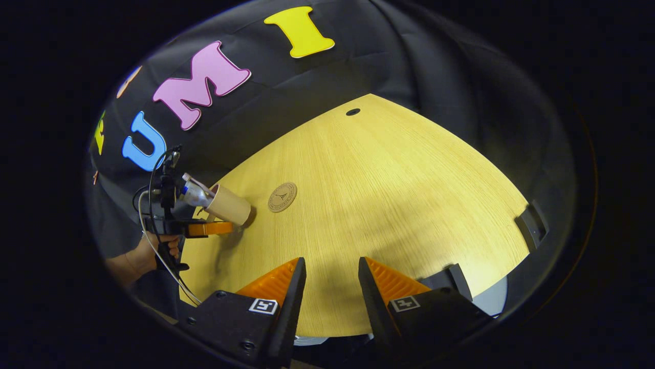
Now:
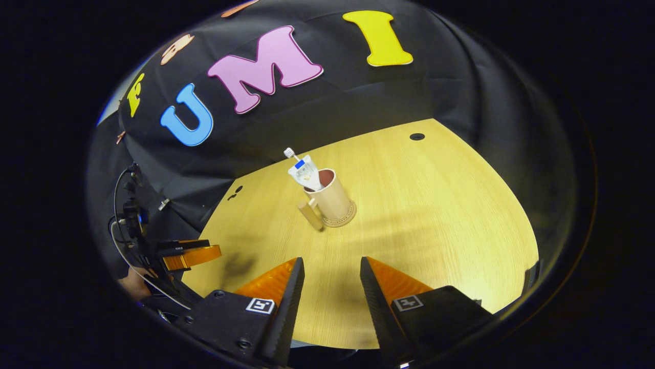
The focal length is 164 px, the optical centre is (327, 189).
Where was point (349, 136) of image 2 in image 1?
[291, 128]
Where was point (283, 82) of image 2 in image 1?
[218, 92]
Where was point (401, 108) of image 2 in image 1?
[334, 91]
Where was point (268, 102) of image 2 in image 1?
[208, 113]
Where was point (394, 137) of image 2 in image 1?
[333, 118]
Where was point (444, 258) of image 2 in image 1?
[395, 223]
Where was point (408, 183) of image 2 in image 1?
[344, 158]
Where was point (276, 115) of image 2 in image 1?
[218, 124]
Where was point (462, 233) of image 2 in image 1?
[410, 193]
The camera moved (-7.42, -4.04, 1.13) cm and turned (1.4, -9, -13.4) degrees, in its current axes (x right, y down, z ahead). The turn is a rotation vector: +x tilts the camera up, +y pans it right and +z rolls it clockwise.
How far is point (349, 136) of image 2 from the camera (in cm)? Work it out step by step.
Same point in image 1: (291, 128)
Lens distortion: too large to triangulate
Depth by eye ≈ 64.4 cm
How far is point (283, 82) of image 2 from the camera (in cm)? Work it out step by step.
Same point in image 1: (218, 92)
Lens distortion: too large to triangulate
Depth by eye ≈ 43.5 cm
